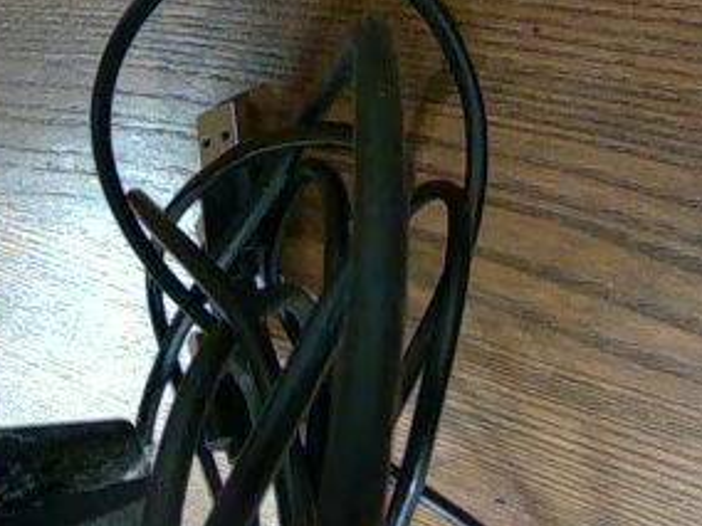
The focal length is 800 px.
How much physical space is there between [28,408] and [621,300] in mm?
201

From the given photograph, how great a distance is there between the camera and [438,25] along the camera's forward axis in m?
0.135

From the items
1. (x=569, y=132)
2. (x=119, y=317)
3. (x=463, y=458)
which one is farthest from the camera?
(x=119, y=317)

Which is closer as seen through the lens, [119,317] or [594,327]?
[594,327]

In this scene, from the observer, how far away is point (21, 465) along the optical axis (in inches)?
5.77

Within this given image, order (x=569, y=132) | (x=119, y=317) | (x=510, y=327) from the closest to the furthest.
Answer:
(x=569, y=132) < (x=510, y=327) < (x=119, y=317)

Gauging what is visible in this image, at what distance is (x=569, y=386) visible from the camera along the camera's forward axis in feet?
0.515

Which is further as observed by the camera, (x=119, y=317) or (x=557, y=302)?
(x=119, y=317)

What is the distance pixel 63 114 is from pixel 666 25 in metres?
0.135

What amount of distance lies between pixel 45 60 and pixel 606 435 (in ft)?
0.486

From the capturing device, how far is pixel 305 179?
156mm

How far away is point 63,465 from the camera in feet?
0.500

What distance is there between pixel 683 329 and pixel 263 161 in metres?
0.082

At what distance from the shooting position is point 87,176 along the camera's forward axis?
0.196 m

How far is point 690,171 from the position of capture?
0.129 m

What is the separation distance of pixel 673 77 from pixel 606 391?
0.060 meters

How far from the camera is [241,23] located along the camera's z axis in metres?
0.156

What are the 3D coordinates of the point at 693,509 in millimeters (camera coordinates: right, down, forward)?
(67, 48, 157)

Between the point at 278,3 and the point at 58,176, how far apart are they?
0.276 ft

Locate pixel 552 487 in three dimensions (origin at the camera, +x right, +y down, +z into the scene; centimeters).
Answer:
(4.3, 4.8, 17.1)

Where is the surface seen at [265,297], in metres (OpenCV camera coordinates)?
(-0.017, 0.007, 0.160)

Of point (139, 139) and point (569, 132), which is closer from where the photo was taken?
point (569, 132)

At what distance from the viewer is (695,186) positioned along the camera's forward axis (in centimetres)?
12.9
